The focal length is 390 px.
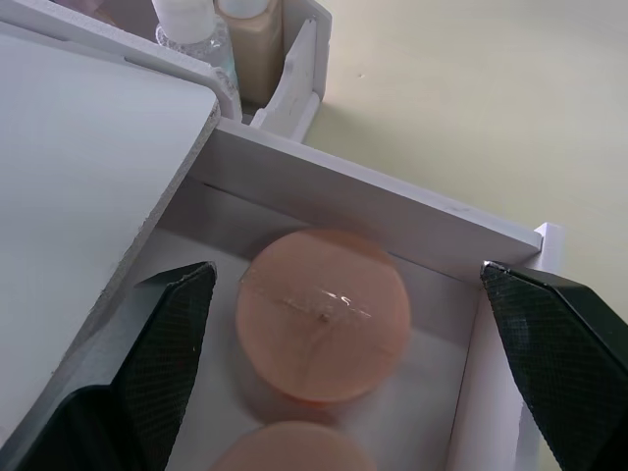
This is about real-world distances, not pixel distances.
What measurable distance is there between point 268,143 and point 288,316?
0.051 meters

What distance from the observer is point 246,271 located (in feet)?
0.392

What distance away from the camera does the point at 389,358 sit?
110mm

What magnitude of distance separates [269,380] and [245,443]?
0.054ft

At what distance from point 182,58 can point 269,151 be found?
37mm

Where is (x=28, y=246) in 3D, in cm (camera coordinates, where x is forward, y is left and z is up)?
(8.5, 6.3, -0.3)

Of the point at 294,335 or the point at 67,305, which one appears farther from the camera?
the point at 294,335

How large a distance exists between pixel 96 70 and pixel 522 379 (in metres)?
0.133

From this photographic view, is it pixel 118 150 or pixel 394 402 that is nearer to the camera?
pixel 118 150

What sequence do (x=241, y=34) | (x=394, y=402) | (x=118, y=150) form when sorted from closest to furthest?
1. (x=118, y=150)
2. (x=394, y=402)
3. (x=241, y=34)

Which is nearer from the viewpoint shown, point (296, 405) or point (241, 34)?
point (296, 405)

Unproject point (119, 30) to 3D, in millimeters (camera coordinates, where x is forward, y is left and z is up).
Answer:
(111, 56, 59)

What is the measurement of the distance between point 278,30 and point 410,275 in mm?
146

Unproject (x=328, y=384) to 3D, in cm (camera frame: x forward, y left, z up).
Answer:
(10.7, -0.4, -4.1)

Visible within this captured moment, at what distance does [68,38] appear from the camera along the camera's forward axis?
11.1 cm

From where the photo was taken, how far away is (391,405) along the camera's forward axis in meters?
0.123

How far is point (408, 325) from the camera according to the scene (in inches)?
4.48

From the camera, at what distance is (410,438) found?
0.120 m

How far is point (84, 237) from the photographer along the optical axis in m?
0.086

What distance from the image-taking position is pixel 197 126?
4.01 inches

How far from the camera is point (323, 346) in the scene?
0.110m

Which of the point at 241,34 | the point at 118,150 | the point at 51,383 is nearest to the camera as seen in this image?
the point at 51,383

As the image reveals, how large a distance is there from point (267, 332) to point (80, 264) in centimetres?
5.1
